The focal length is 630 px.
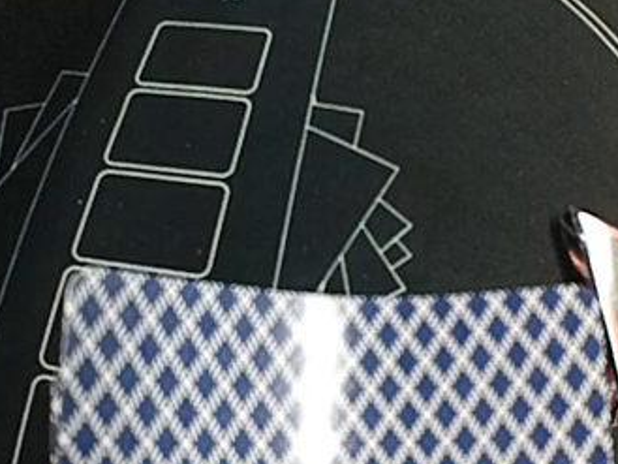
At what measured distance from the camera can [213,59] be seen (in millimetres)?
228

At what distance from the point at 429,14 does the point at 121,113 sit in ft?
0.407

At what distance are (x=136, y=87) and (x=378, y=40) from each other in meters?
0.091

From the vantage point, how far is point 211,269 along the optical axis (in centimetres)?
18.7

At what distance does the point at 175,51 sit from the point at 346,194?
0.294 feet

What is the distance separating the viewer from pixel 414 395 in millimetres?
65

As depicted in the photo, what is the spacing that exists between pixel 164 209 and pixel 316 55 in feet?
0.266

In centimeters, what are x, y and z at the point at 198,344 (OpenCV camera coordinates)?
(-1.1, 1.1, 6.3)

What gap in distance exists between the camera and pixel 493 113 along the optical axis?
0.214 m

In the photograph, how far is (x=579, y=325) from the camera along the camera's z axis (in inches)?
2.61

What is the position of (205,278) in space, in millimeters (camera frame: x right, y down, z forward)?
(-31, 14, 186)

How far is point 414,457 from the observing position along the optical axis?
62 mm

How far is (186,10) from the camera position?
241 millimetres

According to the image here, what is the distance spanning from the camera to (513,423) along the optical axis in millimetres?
63

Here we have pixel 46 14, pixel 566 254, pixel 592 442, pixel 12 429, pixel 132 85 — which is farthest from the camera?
pixel 46 14

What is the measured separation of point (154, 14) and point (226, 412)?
0.703 ft

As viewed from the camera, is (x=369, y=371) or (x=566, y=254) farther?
(x=566, y=254)

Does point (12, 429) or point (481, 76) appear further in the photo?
point (481, 76)

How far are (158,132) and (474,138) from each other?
108mm

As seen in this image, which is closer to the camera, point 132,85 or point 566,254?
point 566,254

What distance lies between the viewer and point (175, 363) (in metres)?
0.062

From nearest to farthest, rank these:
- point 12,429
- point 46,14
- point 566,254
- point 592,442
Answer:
1. point 592,442
2. point 12,429
3. point 566,254
4. point 46,14

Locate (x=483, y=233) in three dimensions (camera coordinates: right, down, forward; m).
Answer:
(0.054, 0.000, 0.192)
